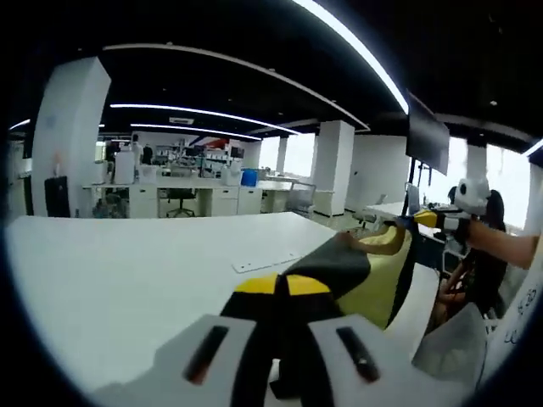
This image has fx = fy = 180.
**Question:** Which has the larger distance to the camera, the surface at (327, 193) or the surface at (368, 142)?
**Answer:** It's the surface at (368, 142).

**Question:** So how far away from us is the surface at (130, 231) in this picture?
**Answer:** It's 65 centimeters away.

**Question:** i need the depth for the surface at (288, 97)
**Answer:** Roughly 375 centimeters.

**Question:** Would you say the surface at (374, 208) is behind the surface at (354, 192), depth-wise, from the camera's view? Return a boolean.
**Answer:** False

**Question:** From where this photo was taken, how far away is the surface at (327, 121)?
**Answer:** Around 473 centimeters.

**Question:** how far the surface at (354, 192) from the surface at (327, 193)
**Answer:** The distance is about 173 centimeters.

